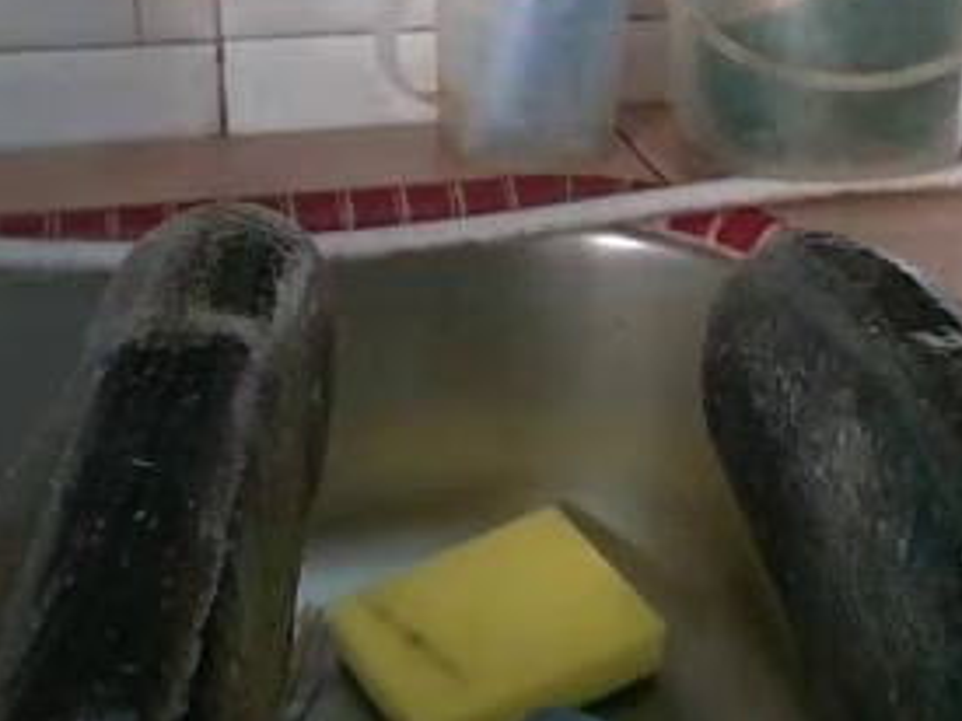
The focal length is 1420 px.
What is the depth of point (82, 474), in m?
0.066
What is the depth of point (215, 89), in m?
0.519
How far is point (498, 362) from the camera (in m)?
0.479
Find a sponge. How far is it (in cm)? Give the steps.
Location: (519, 621)
Edge pixels: (368, 696), (620, 581)
Apparent size = √((620 − 368)² + (696 − 581)²) = 277 px
True size ≈ 9.2 cm
Distance from the camera = focal length × true size / apparent size = 1420 × 9.2 / 277 = 47.2 cm
